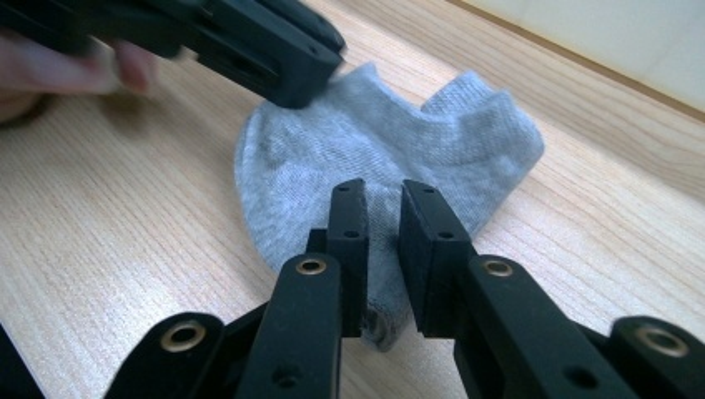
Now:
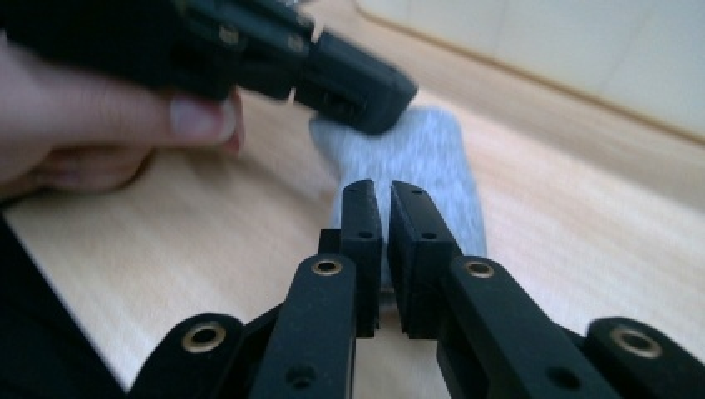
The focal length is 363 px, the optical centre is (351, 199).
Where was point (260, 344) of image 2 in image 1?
on the gripper
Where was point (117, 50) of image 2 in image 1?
out of view
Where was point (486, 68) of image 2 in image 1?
[511, 39]
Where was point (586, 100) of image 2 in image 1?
[625, 85]
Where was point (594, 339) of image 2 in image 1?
on the gripper
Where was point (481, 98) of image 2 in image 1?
[504, 75]
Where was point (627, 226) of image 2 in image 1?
[664, 241]
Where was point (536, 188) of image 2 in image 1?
[561, 189]
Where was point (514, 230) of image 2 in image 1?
[534, 238]
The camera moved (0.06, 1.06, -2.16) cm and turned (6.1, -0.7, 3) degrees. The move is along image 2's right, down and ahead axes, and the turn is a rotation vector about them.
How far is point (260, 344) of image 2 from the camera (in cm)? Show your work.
Match in image 1: it moves with the camera, so can't triangulate
Estimated depth ≈ 6.2 cm
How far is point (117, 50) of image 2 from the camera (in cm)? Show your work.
Match in image 1: out of view, so can't triangulate
Estimated depth ≈ 8.5 cm
